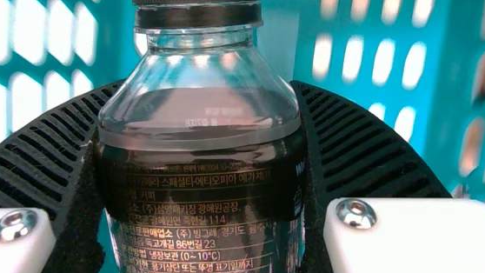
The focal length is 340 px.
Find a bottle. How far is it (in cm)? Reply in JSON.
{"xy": [200, 150], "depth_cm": 8.4}
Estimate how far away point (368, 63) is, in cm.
20.0
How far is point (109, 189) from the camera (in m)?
0.09
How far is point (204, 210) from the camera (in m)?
0.08
